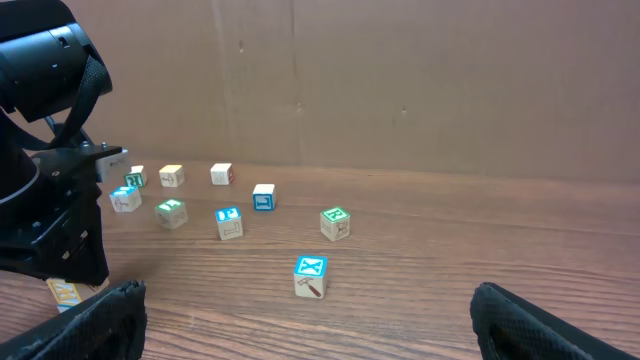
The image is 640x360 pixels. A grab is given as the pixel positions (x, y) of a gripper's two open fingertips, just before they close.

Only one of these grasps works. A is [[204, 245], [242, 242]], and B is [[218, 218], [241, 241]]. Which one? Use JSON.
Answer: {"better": "B", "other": "misses"}

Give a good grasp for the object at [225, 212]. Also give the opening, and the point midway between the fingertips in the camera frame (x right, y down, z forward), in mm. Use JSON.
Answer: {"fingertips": [[210, 232], [249, 224]], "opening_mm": 52, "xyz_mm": [-117, 68, 441]}

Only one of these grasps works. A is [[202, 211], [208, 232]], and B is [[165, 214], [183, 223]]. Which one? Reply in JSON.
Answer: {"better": "B", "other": "misses"}

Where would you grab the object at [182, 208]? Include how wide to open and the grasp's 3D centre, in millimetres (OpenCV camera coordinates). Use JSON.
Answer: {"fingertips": [[154, 225], [190, 211]], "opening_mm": 52, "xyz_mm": [-208, 58, 468]}

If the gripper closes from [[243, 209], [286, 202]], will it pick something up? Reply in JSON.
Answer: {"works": true}

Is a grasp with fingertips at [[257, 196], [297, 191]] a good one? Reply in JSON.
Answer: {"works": false, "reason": "slips"}

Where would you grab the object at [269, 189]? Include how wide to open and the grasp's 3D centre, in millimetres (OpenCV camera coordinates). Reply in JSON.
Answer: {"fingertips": [[250, 196], [287, 207]], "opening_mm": 73, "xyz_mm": [-76, 36, 507]}

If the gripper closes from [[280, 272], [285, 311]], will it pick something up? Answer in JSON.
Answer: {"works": false, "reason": "slips"}

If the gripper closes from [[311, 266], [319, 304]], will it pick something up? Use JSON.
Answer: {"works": true}

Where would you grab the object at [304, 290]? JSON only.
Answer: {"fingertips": [[287, 280], [337, 287]]}

